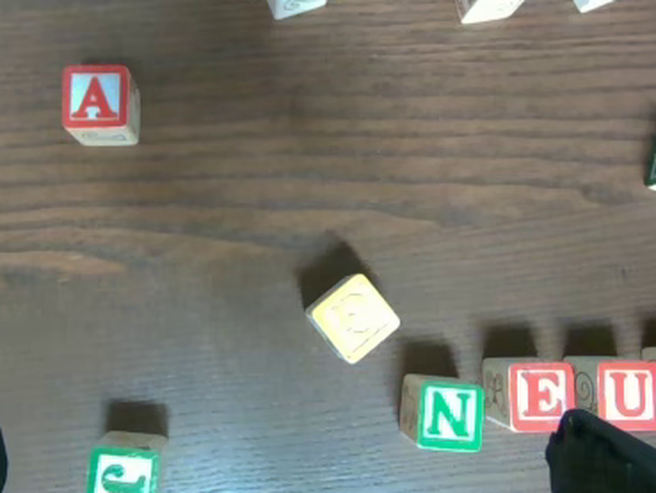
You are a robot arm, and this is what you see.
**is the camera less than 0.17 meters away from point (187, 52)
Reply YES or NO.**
NO

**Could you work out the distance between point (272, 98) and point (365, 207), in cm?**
The distance of point (272, 98) from point (365, 207) is about 7.4 centimeters.

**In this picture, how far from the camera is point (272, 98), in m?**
The distance between the lens and point (272, 98) is 0.299 meters.

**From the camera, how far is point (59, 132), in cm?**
The distance from the camera to point (59, 132) is 28.1 centimeters.

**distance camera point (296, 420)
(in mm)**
In this image, the depth of point (296, 420) is roughly 285 millimeters.

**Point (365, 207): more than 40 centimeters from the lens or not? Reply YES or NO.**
NO

